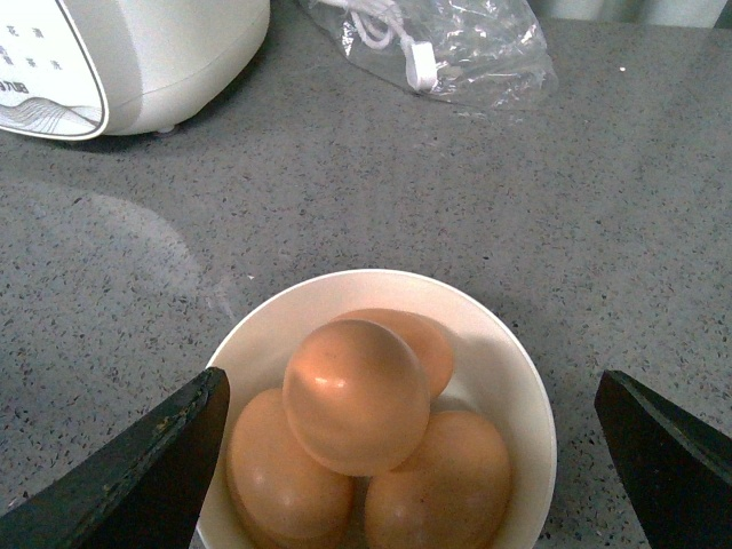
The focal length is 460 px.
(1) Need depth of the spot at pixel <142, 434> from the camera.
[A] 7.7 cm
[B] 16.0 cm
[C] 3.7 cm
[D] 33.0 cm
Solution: A
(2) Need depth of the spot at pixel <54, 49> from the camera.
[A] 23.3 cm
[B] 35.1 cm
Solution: A
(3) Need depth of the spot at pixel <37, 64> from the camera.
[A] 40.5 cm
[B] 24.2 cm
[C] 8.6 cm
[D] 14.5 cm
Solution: B
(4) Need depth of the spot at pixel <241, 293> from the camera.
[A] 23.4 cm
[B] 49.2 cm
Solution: A
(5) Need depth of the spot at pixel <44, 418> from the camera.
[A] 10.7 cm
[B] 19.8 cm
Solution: B
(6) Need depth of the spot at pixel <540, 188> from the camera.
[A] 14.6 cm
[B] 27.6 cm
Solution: B
